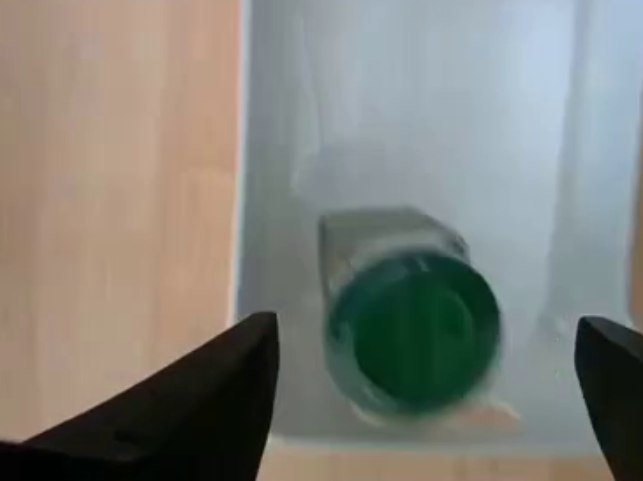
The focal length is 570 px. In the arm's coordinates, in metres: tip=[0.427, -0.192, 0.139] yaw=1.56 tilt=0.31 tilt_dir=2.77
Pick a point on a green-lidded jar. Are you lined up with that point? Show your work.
Green-lidded jar: pixel (409, 328)
Where the gripper would land: (392, 315)
Error right in the image ≈ 0.005 m
Error up in the image ≈ -0.003 m
Image right, in the arm's axes = (cos(yaw), sin(yaw)) = (cos(1.56), sin(1.56)) = (0.011, 1.000)
Image up, in the arm's axes = (-sin(yaw), cos(yaw)) = (-1.000, 0.011)
Move = error right · image right + error up · image up = 0.005 · (0.011, 1.000) + (-0.003) · (-1.000, 0.011) = (0.003, 0.005) m
Goal = tip + move = (0.427, -0.192) + (0.003, 0.005) = (0.430, -0.187) m
Length of the move = √(0.003² + 0.005²) = 0.006 m
Lined up (within 0.02 m)? 0.006 < 0.02, so yes
